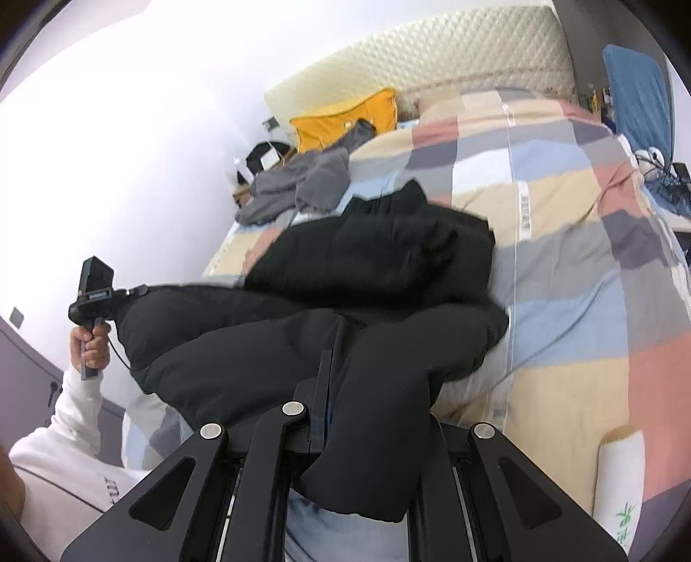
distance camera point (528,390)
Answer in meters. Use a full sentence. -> Seen from the camera, point (528,390) lies at a depth of 0.292 meters.
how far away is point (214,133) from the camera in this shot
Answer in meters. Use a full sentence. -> The camera is separated from point (214,133) by 1.530 meters.
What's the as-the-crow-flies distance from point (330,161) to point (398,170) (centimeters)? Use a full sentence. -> The direct distance between point (330,161) and point (398,170) works out to 28.2 centimeters.
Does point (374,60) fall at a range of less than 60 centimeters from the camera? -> No
